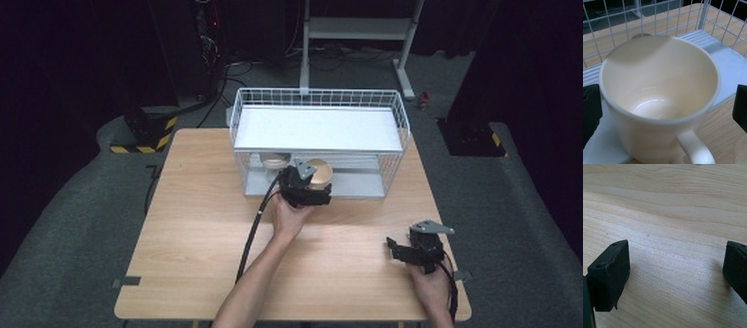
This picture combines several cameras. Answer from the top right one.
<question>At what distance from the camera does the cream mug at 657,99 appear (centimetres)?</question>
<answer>It's roughly 18.1 centimeters from the lens.</answer>
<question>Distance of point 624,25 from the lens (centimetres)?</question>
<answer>The camera is 34.6 centimeters from point 624,25.</answer>
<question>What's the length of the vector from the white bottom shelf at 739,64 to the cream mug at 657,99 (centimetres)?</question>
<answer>I'd say 15.6 centimeters.</answer>
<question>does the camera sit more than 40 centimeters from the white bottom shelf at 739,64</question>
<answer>no</answer>
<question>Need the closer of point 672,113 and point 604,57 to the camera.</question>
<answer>The closer one is point 672,113.</answer>
